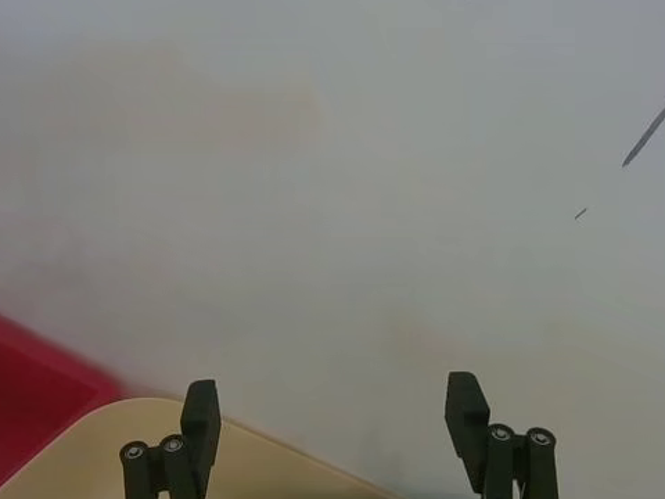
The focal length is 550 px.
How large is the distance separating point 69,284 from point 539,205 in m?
0.292

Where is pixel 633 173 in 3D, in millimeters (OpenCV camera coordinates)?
(111, -28, 207)

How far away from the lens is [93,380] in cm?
35.9

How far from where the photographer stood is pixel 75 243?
33.5 cm

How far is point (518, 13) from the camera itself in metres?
0.198

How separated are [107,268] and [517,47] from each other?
0.851 feet

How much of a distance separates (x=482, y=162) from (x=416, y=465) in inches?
7.01

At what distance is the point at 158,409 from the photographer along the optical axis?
1.134 feet

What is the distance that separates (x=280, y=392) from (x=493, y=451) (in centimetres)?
19.7

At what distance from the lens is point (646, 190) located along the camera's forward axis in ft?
0.682

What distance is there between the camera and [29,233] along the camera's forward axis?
34.8 cm

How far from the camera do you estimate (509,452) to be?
0.144m

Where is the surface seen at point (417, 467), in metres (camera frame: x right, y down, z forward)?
(0.048, 0.124, 0.307)

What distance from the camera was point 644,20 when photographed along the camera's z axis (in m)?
0.186

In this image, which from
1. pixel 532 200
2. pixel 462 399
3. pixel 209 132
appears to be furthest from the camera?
pixel 209 132

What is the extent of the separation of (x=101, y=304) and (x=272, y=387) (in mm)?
128

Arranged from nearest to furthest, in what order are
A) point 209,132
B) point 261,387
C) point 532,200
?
point 532,200 < point 209,132 < point 261,387

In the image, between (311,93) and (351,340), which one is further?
(351,340)

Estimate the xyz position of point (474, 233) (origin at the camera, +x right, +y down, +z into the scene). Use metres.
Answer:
(0.061, -0.007, 0.238)

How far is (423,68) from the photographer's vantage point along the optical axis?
0.709 ft

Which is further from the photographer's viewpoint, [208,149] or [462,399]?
[208,149]

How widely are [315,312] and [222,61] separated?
0.131 meters
